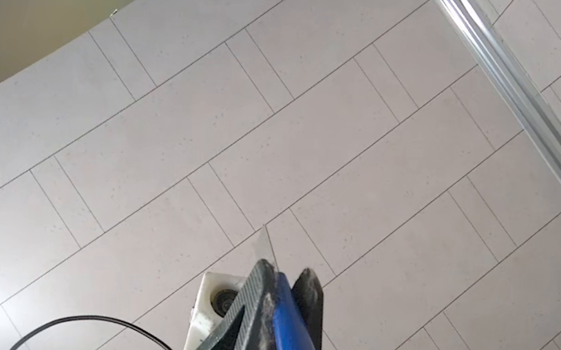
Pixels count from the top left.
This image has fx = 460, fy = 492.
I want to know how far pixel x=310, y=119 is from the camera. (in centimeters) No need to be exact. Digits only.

72

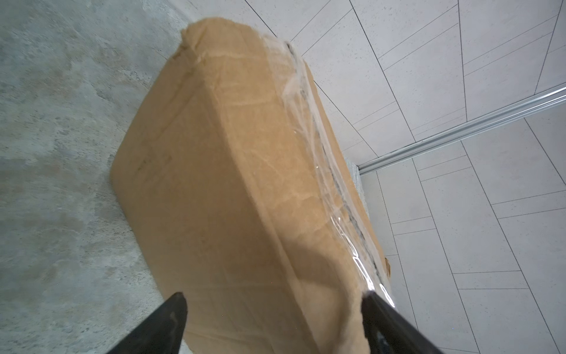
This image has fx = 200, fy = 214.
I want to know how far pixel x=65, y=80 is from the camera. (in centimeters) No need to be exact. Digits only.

18

